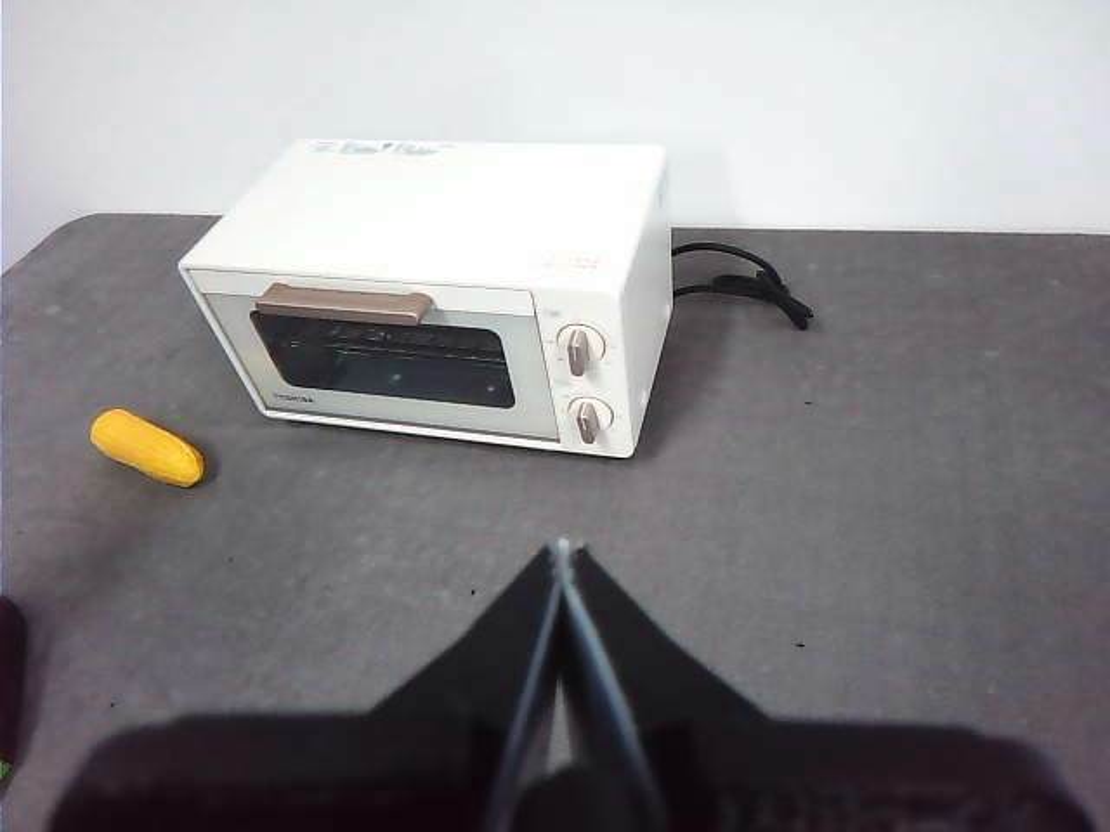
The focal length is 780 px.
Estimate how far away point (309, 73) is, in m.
0.895
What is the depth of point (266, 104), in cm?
93.4
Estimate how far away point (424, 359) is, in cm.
63.7
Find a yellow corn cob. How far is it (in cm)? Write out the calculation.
Position in the image: (125, 437)
Opposite edges: (138, 469), (158, 426)
Size in pixels = sqrt((158 - 138)^2 + (469 - 426)^2) = 47 px
Actual size ≈ 4.2 cm
Depth = focal length * actual size / size in pixels = 780 * 4.2 / 47 = 69.7 cm
